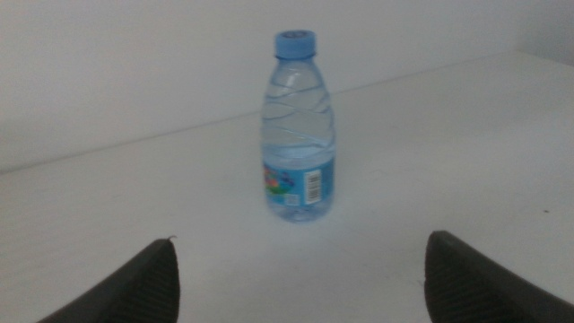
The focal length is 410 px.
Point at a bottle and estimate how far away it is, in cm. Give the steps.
Position in the image: (299, 135)
Edge pixels: (298, 30), (298, 221)
Size in pixels = 221 - 30 = 191 px
True size: about 16.2 cm
Distance from the camera = focal length * true size / size in pixels = 410 * 16.2 / 191 = 34.8 cm
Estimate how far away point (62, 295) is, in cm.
32.2
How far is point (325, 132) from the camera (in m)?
0.329
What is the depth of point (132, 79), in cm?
50.1
